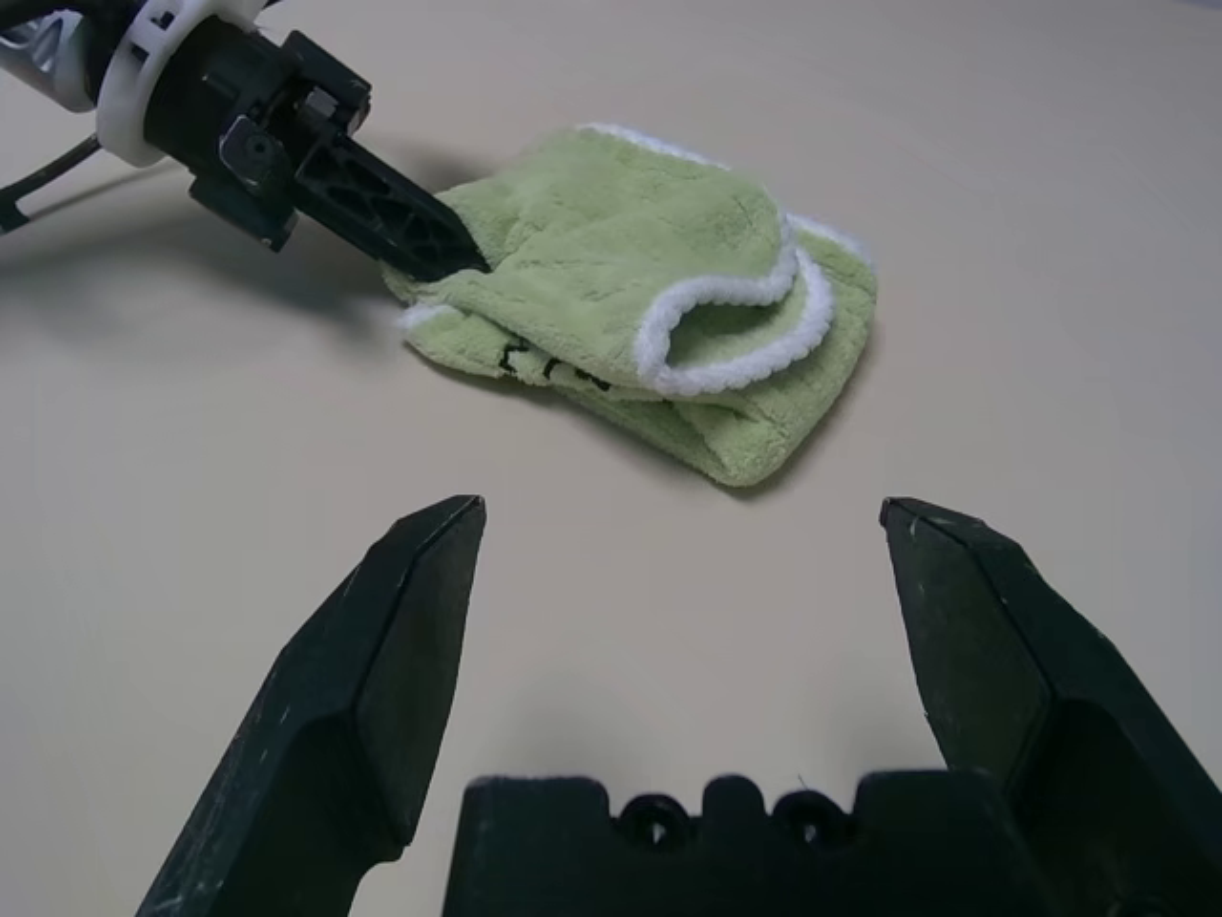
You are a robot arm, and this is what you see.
Input: Actual length of the green towel seen at (655,291), please. A rough figure will do.
Output: 151 mm
